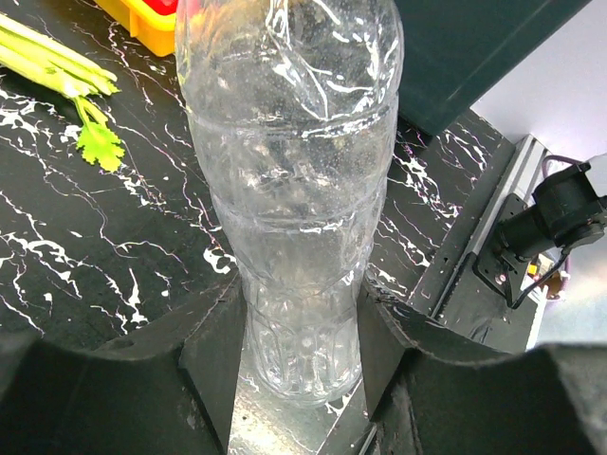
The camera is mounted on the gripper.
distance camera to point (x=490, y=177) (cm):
62
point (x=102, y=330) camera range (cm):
30
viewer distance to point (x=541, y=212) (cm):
48
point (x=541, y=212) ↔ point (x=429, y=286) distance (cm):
18
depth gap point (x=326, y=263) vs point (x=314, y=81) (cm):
3
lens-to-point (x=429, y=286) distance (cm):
46
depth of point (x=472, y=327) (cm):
45
